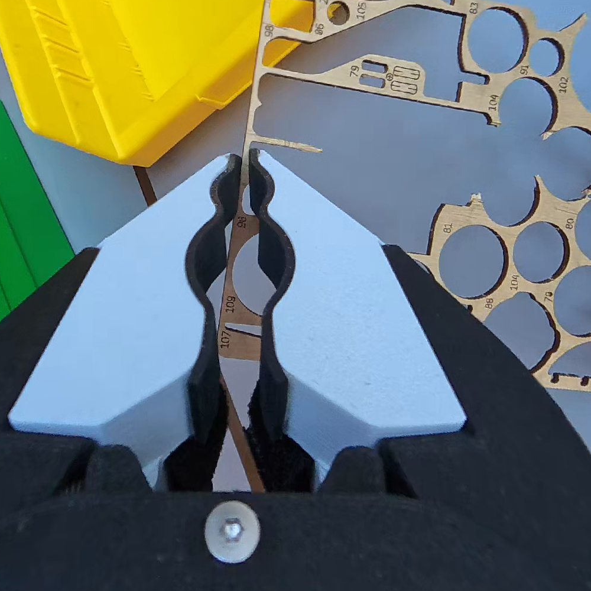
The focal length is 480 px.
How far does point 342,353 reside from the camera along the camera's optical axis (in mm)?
78

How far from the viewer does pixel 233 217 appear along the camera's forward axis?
0.13 m

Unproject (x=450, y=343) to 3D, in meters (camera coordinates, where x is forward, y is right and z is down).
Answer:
(0.081, 0.024, 0.006)

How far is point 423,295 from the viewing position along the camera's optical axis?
89 mm

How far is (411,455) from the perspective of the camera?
68 mm

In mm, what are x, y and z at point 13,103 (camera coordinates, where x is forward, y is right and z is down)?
(389, -260, -176)

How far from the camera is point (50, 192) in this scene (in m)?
0.37

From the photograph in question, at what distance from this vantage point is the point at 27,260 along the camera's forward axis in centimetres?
31.7

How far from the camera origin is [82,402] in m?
0.07

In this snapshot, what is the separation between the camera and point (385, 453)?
6.9cm

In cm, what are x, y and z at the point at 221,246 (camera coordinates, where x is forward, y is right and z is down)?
(10.7, -1.7, -1.2)

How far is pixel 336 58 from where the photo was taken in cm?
24.8
